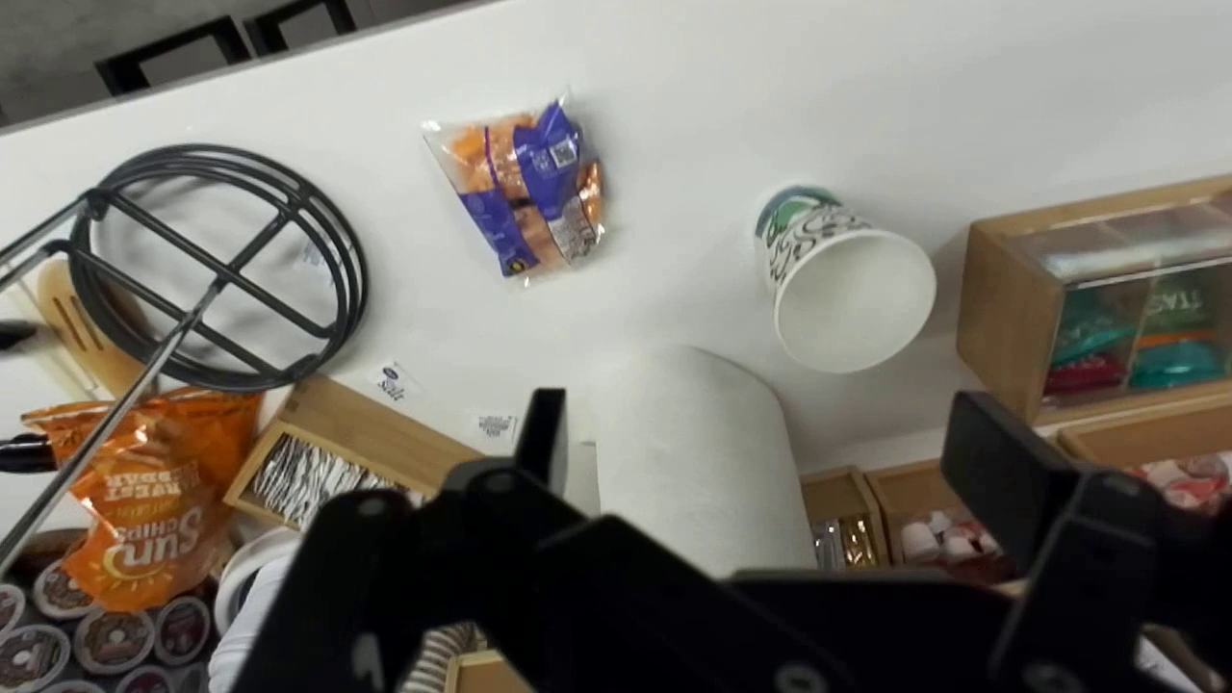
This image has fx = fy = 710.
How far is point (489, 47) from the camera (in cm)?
39.9
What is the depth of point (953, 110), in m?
0.440
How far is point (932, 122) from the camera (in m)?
0.444
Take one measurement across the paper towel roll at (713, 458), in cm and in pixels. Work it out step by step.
Real size ~ 13.6 cm
Opposite edges: (596, 470), (792, 451)
Apparent size = sqrt((792 - 596)**2 + (470 - 451)**2) = 197 px
